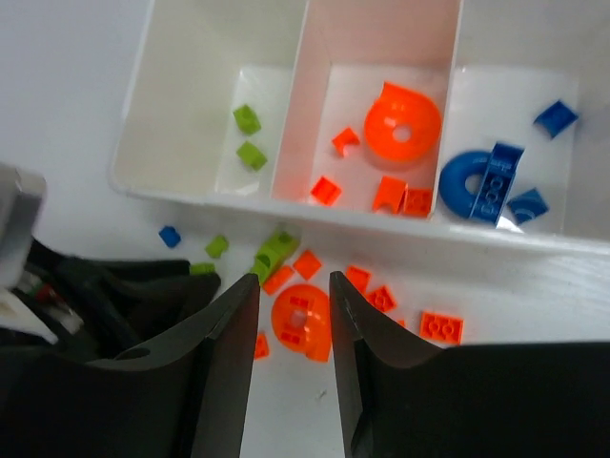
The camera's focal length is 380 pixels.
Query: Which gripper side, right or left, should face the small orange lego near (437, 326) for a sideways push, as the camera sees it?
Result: right
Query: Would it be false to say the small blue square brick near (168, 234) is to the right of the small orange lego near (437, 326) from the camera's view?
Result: yes
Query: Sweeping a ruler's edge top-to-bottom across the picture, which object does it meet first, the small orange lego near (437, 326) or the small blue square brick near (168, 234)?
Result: the small blue square brick
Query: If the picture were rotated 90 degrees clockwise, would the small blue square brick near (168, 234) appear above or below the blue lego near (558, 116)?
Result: above
